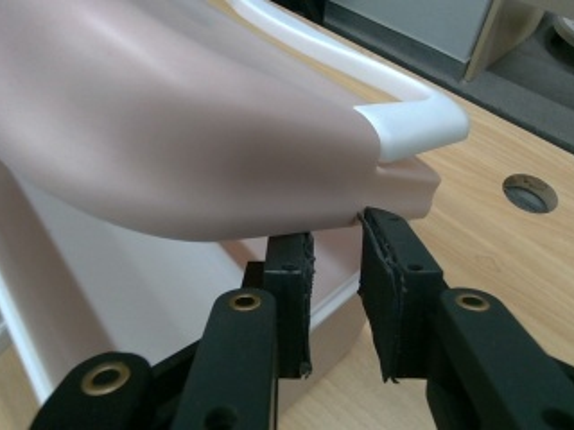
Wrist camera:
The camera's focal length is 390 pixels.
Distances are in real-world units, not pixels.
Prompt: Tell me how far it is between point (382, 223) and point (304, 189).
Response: 2.2 cm.

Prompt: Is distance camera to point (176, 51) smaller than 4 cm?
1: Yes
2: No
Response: 2

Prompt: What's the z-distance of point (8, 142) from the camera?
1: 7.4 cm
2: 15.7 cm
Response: 1

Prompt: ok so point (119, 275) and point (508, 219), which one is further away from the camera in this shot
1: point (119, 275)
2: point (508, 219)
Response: 2

